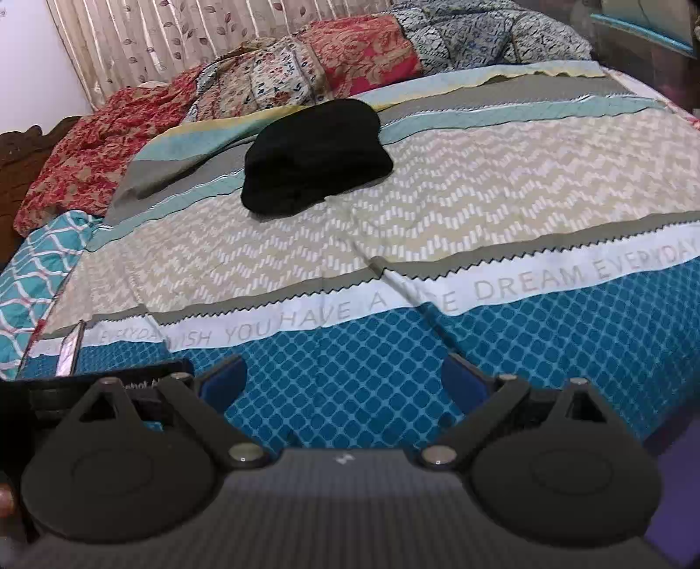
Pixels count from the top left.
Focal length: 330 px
The camera is separated from the spot at pixel 117,168 by 30 inches.
Out of the spot at pixel 291,496 and the spot at pixel 517,213, the one further from the camera is the spot at pixel 517,213.
From the camera's viewpoint, the closer of the spot at pixel 140,302 and the spot at pixel 523,356 is the spot at pixel 523,356.
Between the spot at pixel 148,47 and the spot at pixel 288,202, the one closer to the camera is the spot at pixel 288,202.
The estimated distance from the spot at pixel 523,356 to the spot at pixel 117,168 is 42 inches.
